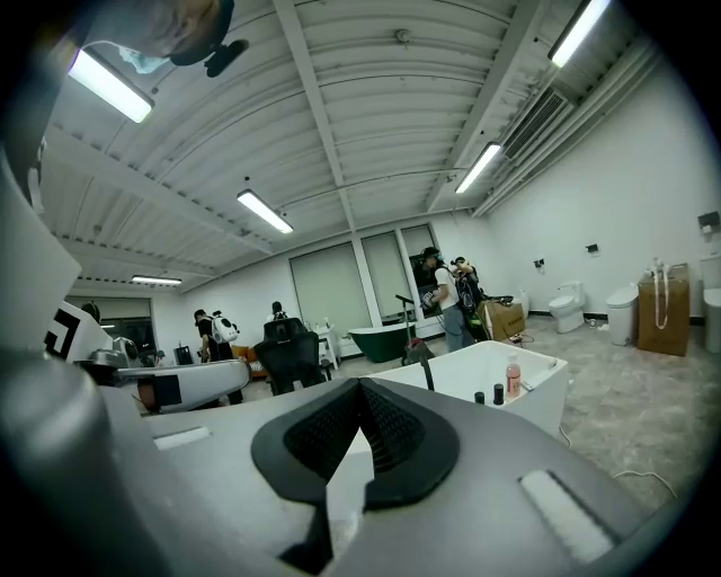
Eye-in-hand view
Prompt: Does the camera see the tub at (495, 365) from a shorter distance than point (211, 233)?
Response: yes

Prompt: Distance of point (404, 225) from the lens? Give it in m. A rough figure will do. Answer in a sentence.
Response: I'd say 3.5 m.

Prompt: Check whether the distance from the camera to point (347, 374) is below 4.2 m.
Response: yes

